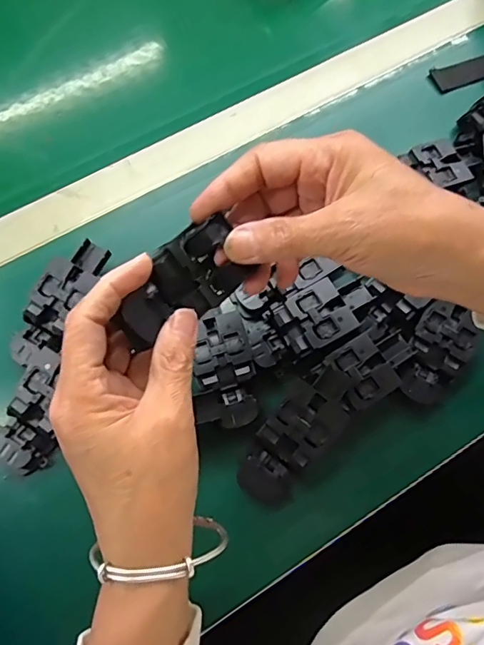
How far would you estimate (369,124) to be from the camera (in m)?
0.441

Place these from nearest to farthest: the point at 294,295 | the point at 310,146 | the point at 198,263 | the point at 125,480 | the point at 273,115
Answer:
the point at 125,480 → the point at 310,146 → the point at 198,263 → the point at 294,295 → the point at 273,115

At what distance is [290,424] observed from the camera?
0.324 meters

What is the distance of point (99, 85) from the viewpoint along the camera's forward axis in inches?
17.78

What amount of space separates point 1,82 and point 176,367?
1.128m

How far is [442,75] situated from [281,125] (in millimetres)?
160

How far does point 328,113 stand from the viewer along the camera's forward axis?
1.432 ft

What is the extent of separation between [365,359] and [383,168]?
14.9cm

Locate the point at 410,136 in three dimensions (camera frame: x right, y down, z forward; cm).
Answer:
(15.2, -16.8, 44.1)

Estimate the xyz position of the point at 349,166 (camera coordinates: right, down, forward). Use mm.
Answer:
(51, -74, 230)

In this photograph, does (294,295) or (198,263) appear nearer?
(198,263)

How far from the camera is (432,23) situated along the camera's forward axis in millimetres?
469

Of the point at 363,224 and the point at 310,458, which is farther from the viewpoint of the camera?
the point at 310,458

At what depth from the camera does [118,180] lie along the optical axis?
1.355 feet

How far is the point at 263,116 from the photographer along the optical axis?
435 mm

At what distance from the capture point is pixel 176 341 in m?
0.244

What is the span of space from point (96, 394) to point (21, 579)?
22.1cm

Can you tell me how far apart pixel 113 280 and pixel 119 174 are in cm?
21.3

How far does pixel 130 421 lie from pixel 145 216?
0.773 ft

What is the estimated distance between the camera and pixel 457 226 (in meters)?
0.218

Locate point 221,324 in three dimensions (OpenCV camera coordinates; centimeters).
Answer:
(-1.4, 0.2, 34.7)

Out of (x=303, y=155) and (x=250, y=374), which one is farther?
(x=250, y=374)

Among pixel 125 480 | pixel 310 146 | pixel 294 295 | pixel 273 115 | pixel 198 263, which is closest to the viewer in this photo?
pixel 125 480
